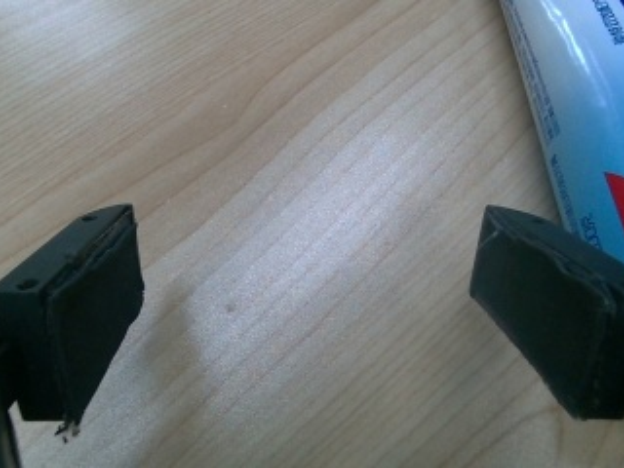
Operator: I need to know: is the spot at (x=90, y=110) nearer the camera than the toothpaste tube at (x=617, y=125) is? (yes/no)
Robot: no
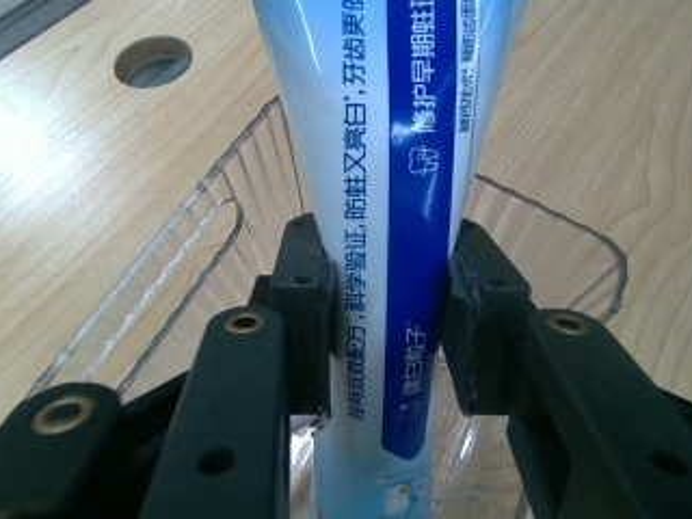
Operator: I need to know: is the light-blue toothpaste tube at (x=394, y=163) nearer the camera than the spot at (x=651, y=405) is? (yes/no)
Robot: no
